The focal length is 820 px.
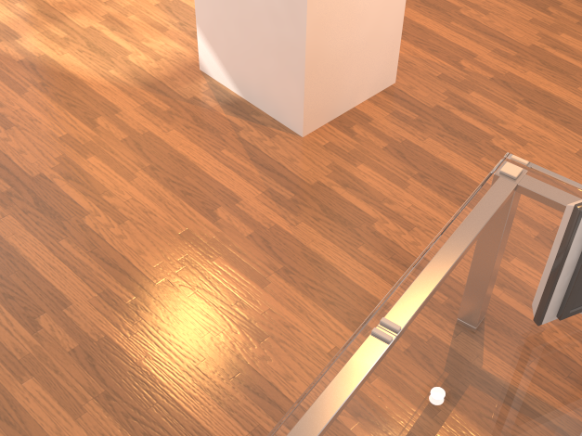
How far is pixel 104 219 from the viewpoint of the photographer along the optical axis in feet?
10.7

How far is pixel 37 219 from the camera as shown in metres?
3.26

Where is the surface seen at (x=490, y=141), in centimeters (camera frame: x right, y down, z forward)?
(90, -35, 368)

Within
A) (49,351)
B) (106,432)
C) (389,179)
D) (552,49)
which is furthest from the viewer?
(552,49)

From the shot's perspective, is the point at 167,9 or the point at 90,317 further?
the point at 167,9

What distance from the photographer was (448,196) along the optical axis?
134 inches

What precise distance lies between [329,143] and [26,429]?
68.9 inches

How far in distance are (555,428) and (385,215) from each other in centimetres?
165

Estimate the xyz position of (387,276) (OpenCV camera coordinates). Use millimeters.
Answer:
(363, 222, 3073)

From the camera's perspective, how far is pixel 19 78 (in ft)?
12.9

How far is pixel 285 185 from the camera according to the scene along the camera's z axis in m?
3.44

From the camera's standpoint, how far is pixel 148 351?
9.22 feet

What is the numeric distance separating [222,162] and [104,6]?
1411mm

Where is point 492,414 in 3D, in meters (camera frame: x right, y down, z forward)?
(0.44, 0.43, 1.77)

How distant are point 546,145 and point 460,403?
7.09 feet

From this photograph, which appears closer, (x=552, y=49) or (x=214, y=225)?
(x=214, y=225)

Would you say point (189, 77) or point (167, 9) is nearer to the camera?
point (189, 77)

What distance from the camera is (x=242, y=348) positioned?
9.26ft

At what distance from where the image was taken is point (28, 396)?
105 inches

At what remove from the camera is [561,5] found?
180 inches

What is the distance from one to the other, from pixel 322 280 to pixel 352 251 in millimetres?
193

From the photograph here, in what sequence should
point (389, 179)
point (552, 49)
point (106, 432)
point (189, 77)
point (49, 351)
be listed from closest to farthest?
point (106, 432), point (49, 351), point (389, 179), point (189, 77), point (552, 49)

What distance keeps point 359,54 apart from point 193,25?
1.07 m
